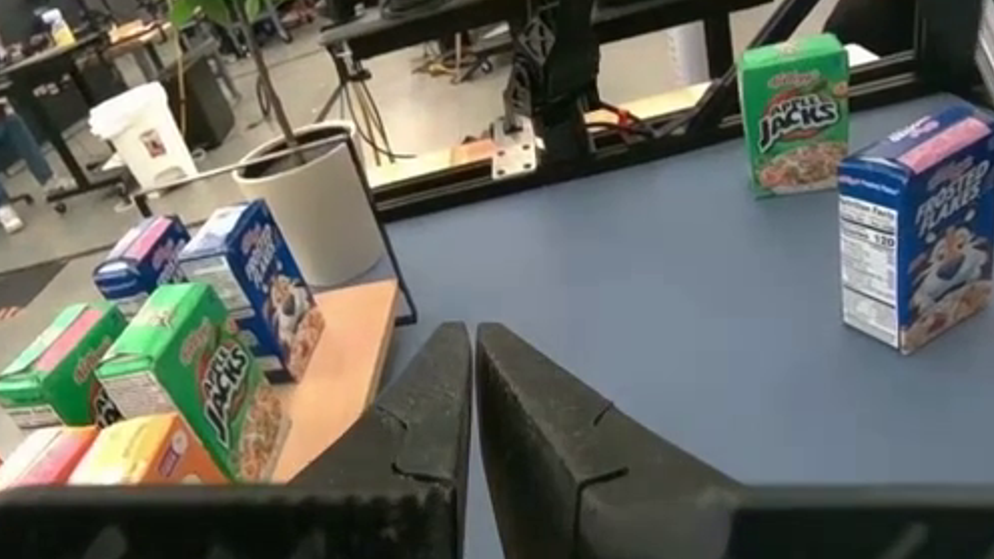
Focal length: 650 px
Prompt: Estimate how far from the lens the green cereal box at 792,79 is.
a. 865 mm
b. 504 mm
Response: b

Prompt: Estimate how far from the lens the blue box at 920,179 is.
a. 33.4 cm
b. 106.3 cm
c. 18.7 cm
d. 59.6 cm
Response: a

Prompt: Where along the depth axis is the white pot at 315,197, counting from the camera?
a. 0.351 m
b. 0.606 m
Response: b

